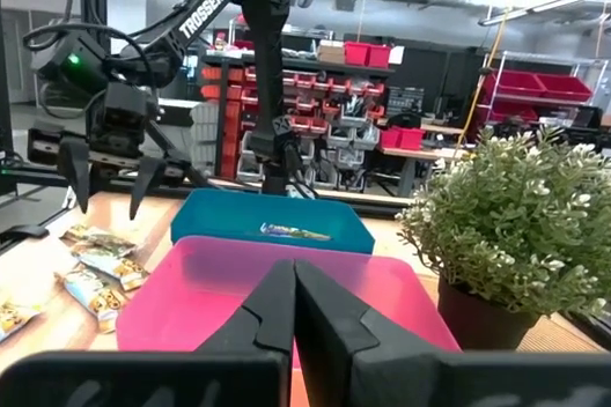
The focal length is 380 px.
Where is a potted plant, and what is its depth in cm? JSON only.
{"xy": [510, 221], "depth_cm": 29.0}
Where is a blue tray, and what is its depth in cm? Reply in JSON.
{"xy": [225, 214], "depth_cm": 63.1}
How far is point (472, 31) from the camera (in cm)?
391.2
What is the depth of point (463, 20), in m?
3.919
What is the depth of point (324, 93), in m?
2.281
